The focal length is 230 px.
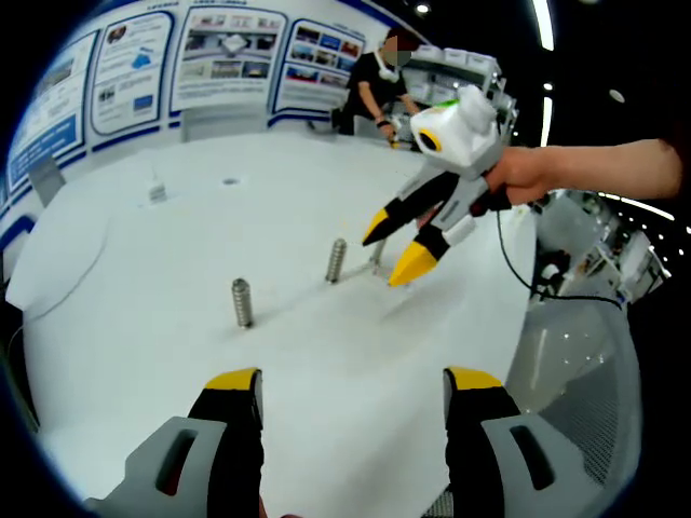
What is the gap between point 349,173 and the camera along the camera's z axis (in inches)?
24.37

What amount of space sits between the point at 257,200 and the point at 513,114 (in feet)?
12.209

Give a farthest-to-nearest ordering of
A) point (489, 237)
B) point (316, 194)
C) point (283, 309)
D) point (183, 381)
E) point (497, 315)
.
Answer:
point (489, 237)
point (316, 194)
point (497, 315)
point (283, 309)
point (183, 381)

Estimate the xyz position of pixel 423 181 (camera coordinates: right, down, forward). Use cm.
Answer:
(8.1, -9.0, 23.0)

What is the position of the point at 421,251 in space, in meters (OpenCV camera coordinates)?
(0.062, -0.010, 0.192)

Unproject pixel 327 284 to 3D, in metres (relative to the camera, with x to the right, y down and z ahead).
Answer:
(-0.026, 0.024, 0.272)

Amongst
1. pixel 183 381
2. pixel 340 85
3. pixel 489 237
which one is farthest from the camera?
pixel 340 85

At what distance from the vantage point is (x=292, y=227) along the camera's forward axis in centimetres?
34.5

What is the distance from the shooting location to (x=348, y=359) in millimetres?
202

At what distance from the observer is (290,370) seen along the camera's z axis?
180mm

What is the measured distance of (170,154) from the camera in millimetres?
536

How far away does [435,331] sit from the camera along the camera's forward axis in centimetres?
24.9

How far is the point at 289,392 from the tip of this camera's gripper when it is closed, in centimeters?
8.7

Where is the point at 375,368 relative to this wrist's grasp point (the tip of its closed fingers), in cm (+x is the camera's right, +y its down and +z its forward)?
(2.1, 4.0, 8.4)

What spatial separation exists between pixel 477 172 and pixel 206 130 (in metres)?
1.039

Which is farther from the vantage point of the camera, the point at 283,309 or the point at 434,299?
the point at 434,299

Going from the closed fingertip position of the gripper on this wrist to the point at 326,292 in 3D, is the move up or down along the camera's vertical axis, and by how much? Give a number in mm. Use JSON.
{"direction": "up", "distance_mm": 25}

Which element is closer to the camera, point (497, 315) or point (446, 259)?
point (497, 315)

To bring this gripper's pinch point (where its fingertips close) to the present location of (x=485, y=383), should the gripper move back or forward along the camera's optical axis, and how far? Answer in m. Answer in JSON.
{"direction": "back", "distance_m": 0.030}

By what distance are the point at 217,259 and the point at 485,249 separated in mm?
517

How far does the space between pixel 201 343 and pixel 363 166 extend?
69.5cm

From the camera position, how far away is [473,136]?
15.2 cm

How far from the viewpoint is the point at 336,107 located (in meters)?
2.179

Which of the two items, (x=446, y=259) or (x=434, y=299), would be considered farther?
(x=446, y=259)

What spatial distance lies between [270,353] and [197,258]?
0.164 m

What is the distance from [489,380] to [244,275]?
25.6cm

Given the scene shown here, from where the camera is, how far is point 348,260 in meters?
0.314
